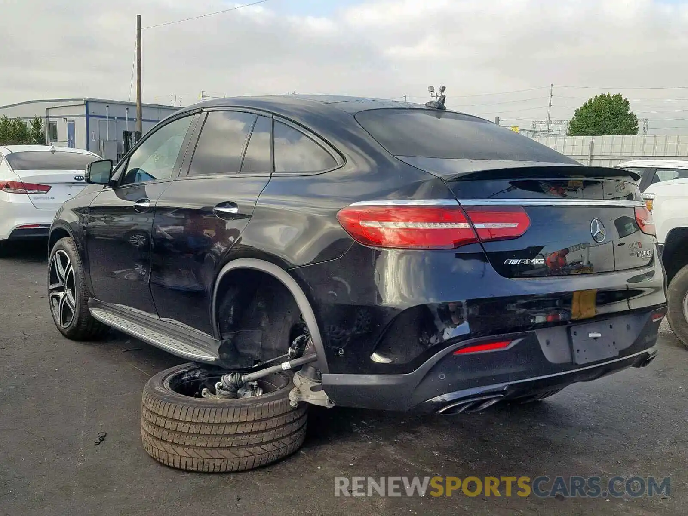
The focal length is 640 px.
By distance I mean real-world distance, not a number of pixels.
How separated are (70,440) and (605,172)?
2.99 m

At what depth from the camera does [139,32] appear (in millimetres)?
30297

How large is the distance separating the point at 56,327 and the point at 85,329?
50 cm

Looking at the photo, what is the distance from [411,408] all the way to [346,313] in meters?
0.46

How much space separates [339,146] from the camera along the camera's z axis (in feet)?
9.66

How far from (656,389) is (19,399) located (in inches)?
163

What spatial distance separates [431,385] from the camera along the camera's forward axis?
8.18 ft

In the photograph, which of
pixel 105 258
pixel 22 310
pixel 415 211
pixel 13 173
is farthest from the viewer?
pixel 13 173

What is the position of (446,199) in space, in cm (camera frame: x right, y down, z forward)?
(40, -23, 252)

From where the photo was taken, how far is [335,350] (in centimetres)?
262

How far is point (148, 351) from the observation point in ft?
16.2

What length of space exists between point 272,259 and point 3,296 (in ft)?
17.1

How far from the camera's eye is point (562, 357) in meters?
2.65

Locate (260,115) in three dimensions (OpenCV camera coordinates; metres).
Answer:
(-0.45, -0.77, 3.46)

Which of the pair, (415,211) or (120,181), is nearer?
(415,211)

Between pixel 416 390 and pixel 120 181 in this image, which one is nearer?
pixel 416 390

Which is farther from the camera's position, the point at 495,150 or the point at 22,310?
the point at 22,310

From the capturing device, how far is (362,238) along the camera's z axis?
8.39 ft

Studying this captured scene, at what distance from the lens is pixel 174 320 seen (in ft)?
12.2

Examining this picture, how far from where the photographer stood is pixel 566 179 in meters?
2.79

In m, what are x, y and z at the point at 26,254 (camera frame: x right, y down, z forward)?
(-4.83, -0.06, 9.78)

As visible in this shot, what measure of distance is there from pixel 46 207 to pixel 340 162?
6.84 meters

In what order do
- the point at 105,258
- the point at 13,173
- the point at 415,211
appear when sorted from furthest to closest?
1. the point at 13,173
2. the point at 105,258
3. the point at 415,211
